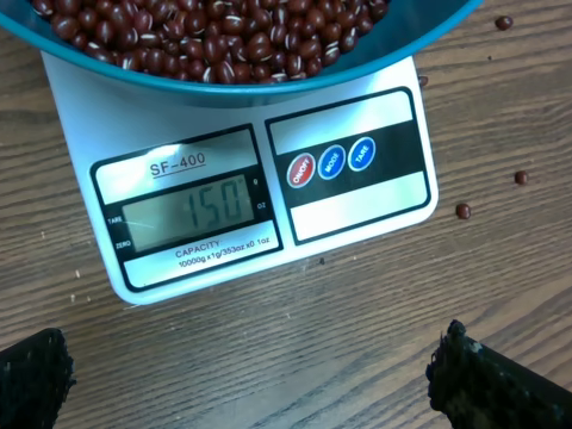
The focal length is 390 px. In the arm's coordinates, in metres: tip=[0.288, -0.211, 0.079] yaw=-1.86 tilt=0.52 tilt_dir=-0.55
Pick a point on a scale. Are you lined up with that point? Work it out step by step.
Scale: pixel (355, 209)
Spot straight below the gripper: (231, 295)
Gap right in the picture: about 0.054 m
Gap up in the picture: about 0.040 m
Picture right, in the arm's axes = (cos(yaw), sin(yaw)) = (cos(-1.86), sin(-1.86)) = (-0.285, -0.958)
Picture up, in the arm's axes = (-sin(yaw), cos(yaw)) = (0.958, -0.285)
Move = gap right * picture right + gap up * picture up = 0.054 * (-0.285, -0.958) + 0.040 * (0.958, -0.285) = (0.023, -0.063) m
Goal = tip + move = (0.288, -0.211) + (0.023, -0.063) = (0.311, -0.274) m
Length of the move = sqrt(0.023^2 + (-0.063)^2) = 0.067 m
Lined up (within 0.02 m)? 0.067 >= 0.02, so no
